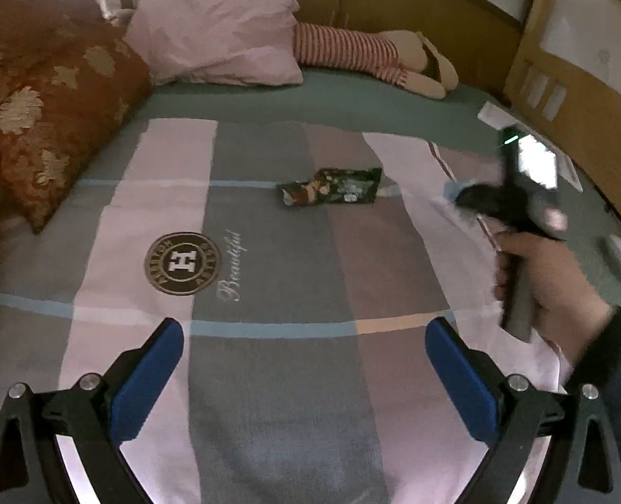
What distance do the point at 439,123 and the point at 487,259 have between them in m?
0.492

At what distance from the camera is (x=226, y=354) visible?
24.0 cm

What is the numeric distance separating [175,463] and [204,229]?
245mm

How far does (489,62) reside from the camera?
1153 mm

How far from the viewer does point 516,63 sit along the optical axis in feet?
3.667

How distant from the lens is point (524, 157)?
8.68 inches

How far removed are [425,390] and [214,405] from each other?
0.191m

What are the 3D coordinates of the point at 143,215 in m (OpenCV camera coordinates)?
(-0.199, -0.042, 0.315)

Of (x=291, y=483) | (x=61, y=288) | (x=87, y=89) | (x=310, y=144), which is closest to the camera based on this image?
(x=291, y=483)

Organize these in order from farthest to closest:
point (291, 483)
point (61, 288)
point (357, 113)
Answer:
point (357, 113)
point (61, 288)
point (291, 483)

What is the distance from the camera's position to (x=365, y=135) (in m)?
0.542

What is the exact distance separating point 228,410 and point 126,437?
16.4cm

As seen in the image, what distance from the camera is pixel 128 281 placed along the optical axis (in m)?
0.258

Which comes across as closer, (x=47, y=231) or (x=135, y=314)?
(x=135, y=314)

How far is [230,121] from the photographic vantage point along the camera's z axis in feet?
1.613

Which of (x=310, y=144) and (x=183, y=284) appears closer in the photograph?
(x=183, y=284)

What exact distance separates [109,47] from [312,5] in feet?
3.089

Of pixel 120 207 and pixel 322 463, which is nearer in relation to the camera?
pixel 322 463

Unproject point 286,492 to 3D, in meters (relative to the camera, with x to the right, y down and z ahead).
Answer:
(-0.016, 0.184, 0.172)

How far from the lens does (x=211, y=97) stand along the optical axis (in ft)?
1.801

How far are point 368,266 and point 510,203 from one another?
17.0 centimetres

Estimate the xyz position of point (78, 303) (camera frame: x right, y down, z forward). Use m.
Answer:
(-0.229, 0.055, 0.226)

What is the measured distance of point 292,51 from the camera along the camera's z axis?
0.718m
